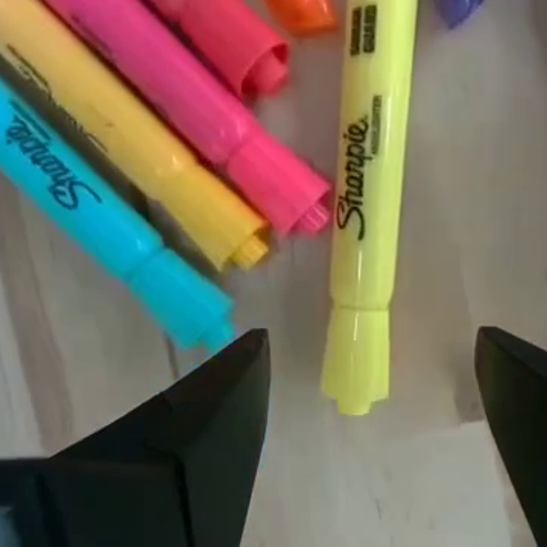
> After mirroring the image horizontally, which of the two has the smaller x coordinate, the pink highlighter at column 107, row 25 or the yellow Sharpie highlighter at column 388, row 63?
The yellow Sharpie highlighter.
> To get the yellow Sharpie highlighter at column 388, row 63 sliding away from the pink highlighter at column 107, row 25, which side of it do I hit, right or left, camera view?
Left.
